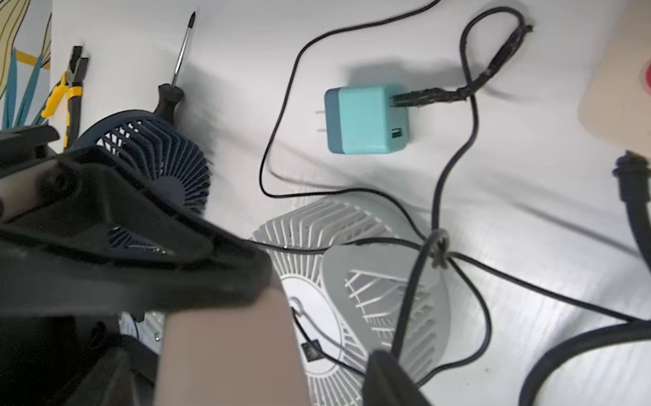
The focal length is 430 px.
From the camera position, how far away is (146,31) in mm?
433

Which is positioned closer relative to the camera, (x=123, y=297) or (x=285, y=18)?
(x=123, y=297)

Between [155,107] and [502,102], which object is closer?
[502,102]

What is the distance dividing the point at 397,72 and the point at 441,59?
29mm

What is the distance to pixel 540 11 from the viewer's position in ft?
0.77

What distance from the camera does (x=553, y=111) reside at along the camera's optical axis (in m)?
0.24

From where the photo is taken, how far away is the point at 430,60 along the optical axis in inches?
10.59

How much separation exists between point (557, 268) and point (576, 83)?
9.0 cm

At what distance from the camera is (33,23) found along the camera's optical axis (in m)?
0.61

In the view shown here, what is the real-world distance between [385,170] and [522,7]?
0.390 ft

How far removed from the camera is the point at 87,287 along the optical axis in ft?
0.28

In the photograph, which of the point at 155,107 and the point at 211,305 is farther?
the point at 155,107

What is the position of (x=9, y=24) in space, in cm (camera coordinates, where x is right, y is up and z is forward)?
(-50.9, 26.5, 58.2)

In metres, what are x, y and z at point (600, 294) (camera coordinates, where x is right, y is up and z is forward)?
(0.131, -0.039, 0.252)

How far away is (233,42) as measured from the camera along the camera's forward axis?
35.9 cm

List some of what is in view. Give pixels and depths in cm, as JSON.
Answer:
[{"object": "pink adapter", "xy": [224, 366], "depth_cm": 7.6}]

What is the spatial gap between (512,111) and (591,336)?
4.14 inches

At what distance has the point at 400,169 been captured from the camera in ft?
0.98
